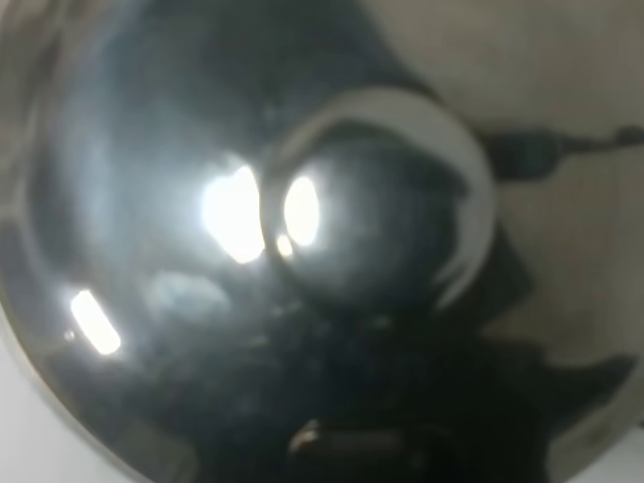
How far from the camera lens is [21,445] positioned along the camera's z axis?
192 mm

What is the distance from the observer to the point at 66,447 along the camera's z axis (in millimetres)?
192

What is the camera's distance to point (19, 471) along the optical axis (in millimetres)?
192

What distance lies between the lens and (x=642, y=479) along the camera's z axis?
0.205 m

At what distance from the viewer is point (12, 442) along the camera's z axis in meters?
0.192
